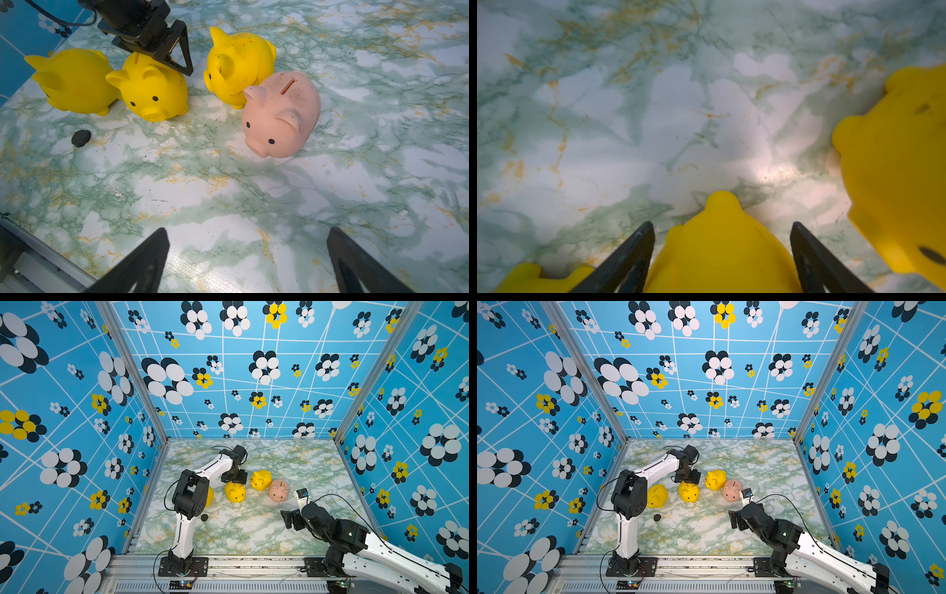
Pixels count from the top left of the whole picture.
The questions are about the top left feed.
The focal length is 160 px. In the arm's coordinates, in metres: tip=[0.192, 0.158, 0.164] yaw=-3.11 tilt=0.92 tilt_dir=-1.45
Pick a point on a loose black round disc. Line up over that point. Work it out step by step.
Loose black round disc: pixel (80, 138)
Going straight down, the gripper lands at: (255, 232)
Gap right in the picture ≈ -0.345 m
Gap up in the picture ≈ 0.152 m
Picture right, in the arm's axes = (cos(yaw), sin(yaw)) = (cos(-3.11), sin(-3.11)) = (-1.000, -0.032)
Picture up, in the arm's axes = (-sin(yaw), cos(yaw)) = (0.032, -1.000)
Move = gap right × picture right + gap up × picture up = -0.345 × (-1.000, -0.032) + 0.152 × (0.032, -1.000) = (0.350, -0.141) m
New position = tip + move = (0.192, 0.158) + (0.350, -0.141) = (0.542, 0.017) m
Length of the move = √(0.350² + (-0.141)²) = 0.377 m
Lined up already (within 0.02 m)? 0.377 ≥ 0.02, so no
